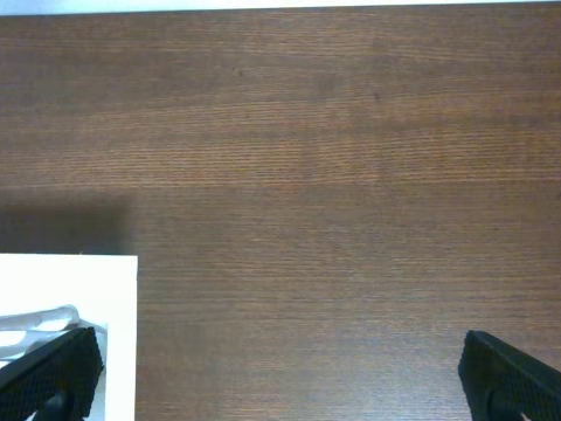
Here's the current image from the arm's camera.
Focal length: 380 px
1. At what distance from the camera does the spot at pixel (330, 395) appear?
That's 11.1 in.
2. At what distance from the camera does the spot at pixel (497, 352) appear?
That's 3.2 in.
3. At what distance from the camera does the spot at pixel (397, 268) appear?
That's 11.5 in.
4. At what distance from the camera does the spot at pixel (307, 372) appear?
That's 11.2 in.
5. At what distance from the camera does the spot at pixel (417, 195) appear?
That's 11.7 in.
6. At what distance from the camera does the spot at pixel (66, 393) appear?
That's 3.2 in.
